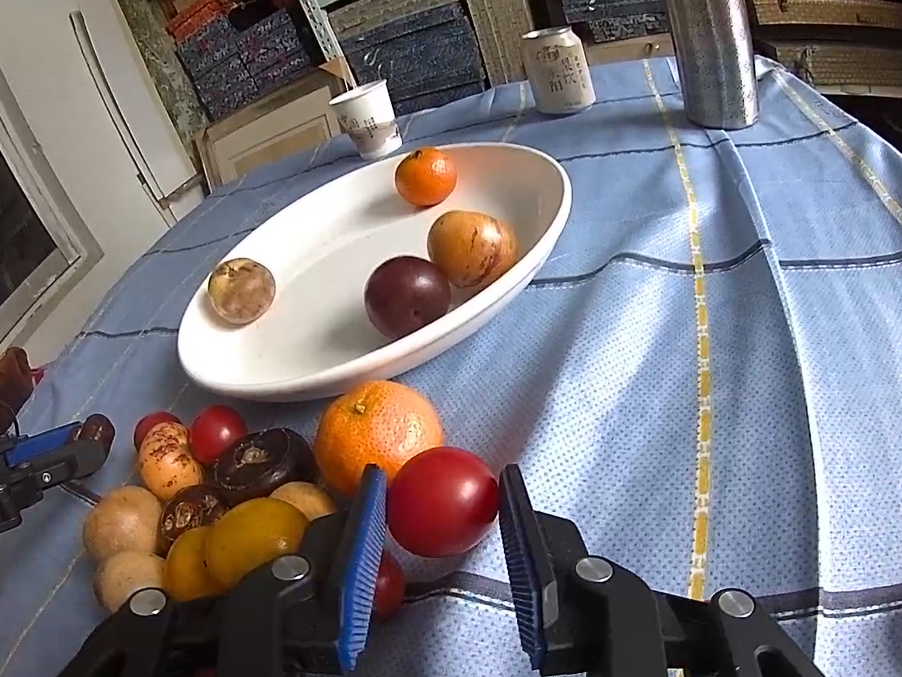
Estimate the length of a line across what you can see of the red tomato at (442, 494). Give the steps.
Real size: about 2.9 cm
Edges: (442, 446), (442, 557)
Size in the image = 557 - 446 = 111 px
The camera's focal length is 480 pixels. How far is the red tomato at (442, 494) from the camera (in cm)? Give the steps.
Distance = focal length * real size / size in the image = 480 * 2.9 / 111 = 12.5 cm
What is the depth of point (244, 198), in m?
0.621
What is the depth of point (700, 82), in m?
0.307
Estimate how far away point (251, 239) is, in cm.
35.0
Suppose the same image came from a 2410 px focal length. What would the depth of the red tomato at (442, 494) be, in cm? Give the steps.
Distance = focal length * real size / size in the image = 2410 * 2.9 / 111 = 63.0 cm
